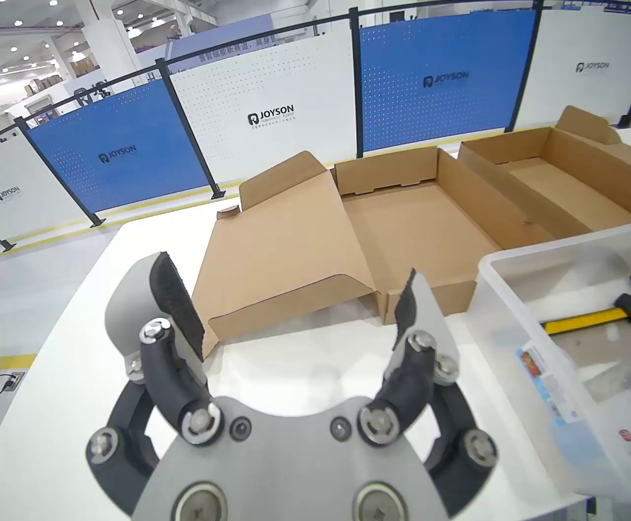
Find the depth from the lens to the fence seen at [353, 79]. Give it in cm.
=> about 187.4 cm
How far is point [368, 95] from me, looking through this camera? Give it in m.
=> about 1.941 m
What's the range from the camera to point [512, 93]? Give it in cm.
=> about 199.6 cm
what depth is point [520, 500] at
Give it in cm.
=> about 16.3 cm
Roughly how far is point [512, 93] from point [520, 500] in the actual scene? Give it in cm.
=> about 311.8 cm
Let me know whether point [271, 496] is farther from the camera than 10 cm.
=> no
